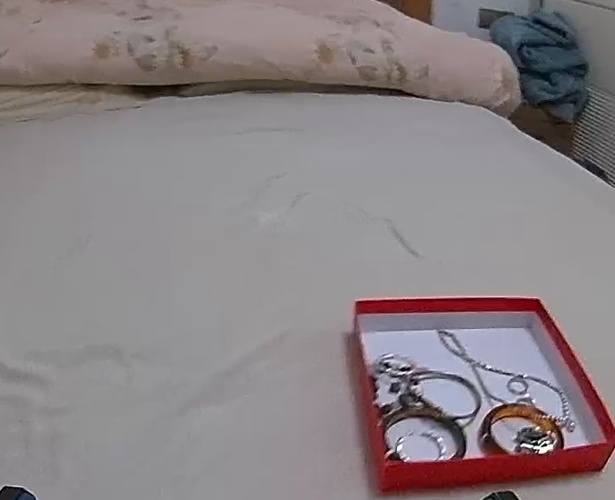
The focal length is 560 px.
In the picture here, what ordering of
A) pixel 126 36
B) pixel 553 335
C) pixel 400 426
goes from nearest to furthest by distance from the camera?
pixel 400 426, pixel 553 335, pixel 126 36

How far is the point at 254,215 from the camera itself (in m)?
0.798

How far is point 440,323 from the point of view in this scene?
0.560 m

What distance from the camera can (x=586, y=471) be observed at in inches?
15.72

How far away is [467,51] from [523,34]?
44.8 cm

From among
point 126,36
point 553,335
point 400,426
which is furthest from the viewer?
point 126,36

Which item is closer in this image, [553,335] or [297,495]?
[297,495]

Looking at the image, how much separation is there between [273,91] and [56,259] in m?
0.907

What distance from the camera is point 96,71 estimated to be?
50.98 inches

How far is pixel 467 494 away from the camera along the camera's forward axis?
386 mm

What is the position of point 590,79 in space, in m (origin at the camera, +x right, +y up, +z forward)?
(0.993, 0.626, 1.728)

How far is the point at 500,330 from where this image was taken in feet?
1.845

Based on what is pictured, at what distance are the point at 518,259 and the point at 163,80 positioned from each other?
1002mm

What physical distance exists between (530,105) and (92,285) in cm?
160.7

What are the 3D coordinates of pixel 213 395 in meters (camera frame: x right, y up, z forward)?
(-0.082, -0.126, 0.471)

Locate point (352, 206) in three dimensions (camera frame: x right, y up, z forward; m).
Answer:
(0.067, 0.065, 0.837)

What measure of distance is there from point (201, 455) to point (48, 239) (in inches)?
17.89

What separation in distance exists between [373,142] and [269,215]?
406 mm

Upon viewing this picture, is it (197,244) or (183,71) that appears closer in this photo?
(197,244)

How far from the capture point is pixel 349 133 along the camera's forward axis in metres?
1.159

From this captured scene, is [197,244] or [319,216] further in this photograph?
[319,216]

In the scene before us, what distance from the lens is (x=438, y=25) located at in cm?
192.5

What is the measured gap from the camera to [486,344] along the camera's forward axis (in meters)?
0.543
